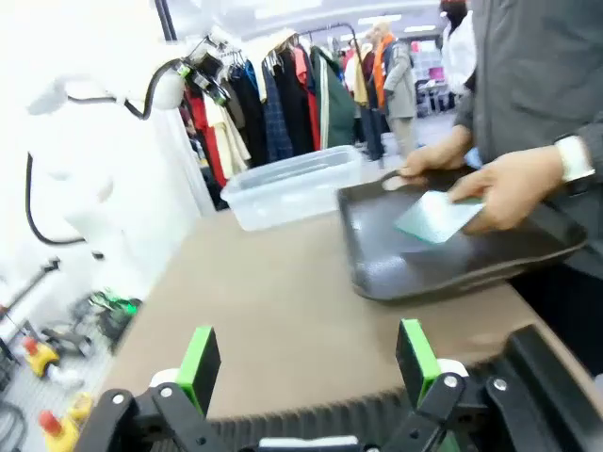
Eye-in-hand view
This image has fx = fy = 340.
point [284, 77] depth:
176.6 cm
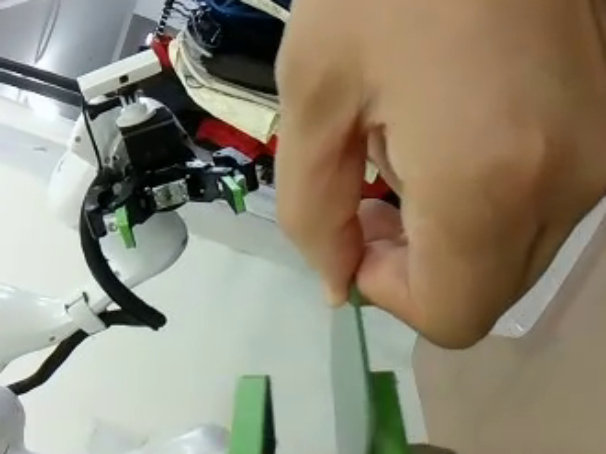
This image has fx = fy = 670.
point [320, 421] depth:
201.9 cm
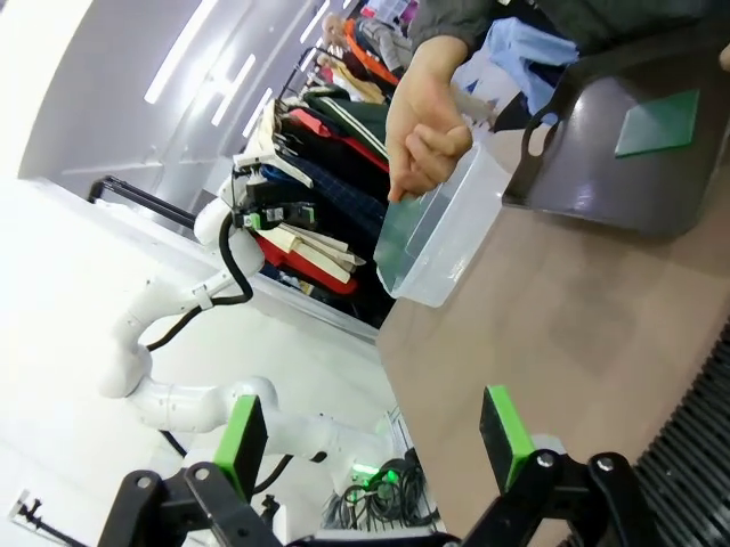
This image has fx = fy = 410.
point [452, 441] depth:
56.1 cm
